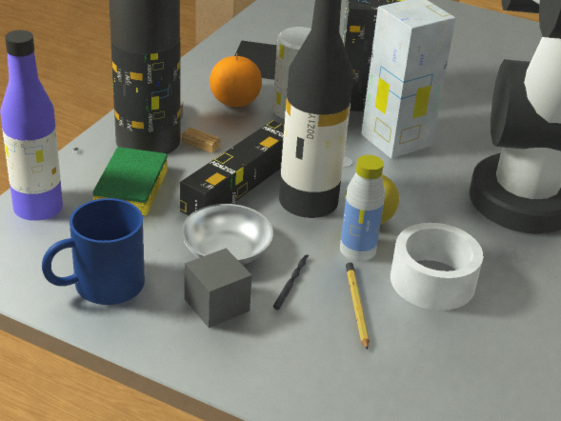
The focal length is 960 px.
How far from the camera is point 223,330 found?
102.6cm

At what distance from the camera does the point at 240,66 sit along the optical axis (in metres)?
1.356

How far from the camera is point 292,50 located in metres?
1.303

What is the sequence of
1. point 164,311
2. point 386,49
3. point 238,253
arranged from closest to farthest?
1. point 164,311
2. point 238,253
3. point 386,49

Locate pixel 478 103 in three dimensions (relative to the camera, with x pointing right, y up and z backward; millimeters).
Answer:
(300, 162, -1449)

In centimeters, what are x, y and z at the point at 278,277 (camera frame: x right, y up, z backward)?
(-0.2, -7.7, -110.1)

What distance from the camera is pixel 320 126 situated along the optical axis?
1.114 m

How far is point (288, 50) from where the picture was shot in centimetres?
130.6

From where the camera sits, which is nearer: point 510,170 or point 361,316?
point 361,316

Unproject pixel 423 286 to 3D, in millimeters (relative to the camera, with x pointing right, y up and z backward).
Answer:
(157, -83, -1058)

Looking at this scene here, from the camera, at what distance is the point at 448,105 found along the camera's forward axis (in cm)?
143.9

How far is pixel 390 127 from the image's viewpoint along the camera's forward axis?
1.291m

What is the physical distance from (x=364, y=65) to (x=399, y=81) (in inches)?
5.00

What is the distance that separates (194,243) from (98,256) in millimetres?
150

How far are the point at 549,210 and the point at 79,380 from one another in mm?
1073

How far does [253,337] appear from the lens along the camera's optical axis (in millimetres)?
1020

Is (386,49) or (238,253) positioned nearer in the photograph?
(238,253)

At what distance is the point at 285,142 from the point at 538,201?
12.79 inches

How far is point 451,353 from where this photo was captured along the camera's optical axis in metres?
1.020

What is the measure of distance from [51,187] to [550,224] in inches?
24.03

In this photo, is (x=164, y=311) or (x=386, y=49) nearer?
(x=164, y=311)

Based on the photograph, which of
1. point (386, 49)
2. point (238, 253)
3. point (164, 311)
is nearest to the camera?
point (164, 311)

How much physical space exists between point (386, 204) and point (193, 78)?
444 mm
